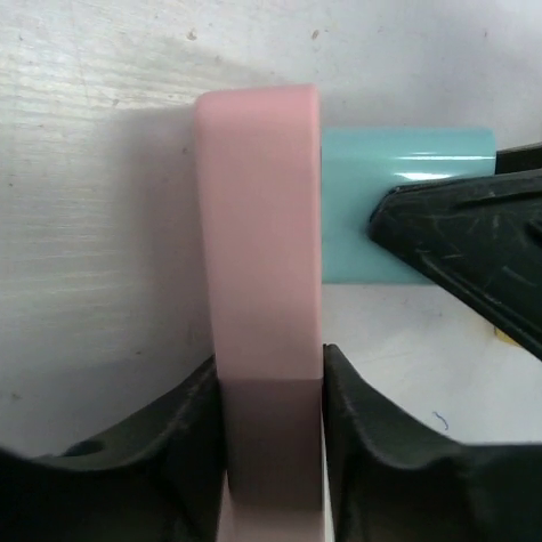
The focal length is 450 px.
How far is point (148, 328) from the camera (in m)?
0.131
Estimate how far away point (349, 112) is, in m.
0.160
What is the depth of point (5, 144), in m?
0.100
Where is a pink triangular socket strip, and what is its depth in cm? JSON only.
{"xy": [257, 136], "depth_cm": 9.1}
